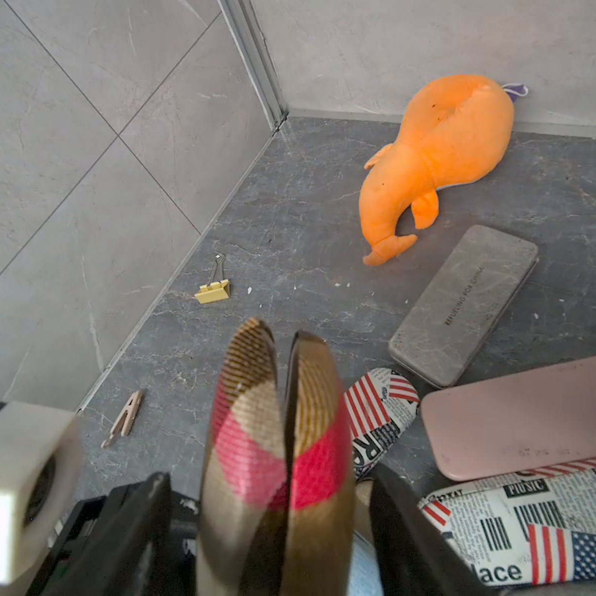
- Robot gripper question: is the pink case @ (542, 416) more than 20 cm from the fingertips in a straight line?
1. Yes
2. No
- 1
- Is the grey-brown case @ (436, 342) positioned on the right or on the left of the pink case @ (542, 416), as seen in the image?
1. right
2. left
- 2
